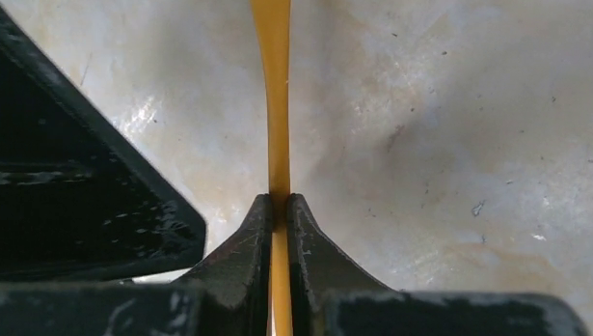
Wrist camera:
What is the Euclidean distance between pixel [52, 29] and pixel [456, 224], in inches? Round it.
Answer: approx. 9 inches
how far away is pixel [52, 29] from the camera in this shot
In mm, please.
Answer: approx. 212 millimetres
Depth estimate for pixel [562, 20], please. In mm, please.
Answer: approx. 125 millimetres
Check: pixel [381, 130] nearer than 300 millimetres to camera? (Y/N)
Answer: Y
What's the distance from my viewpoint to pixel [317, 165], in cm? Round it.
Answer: approx. 17 centimetres
